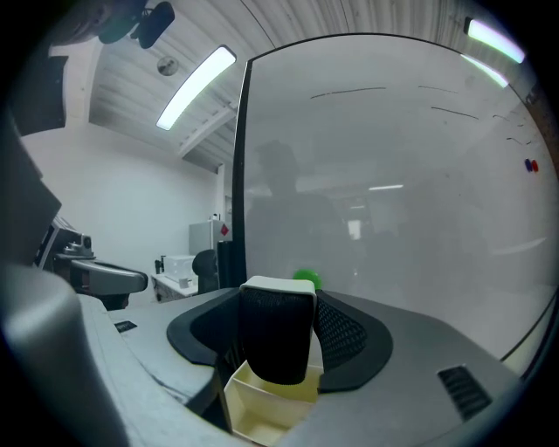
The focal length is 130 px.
camera-nearest of point (196, 235) and point (319, 274): Point (319, 274).
camera-nearest of point (222, 186) and point (330, 154): Point (330, 154).
camera-nearest of point (226, 135) and point (259, 271): Point (259, 271).
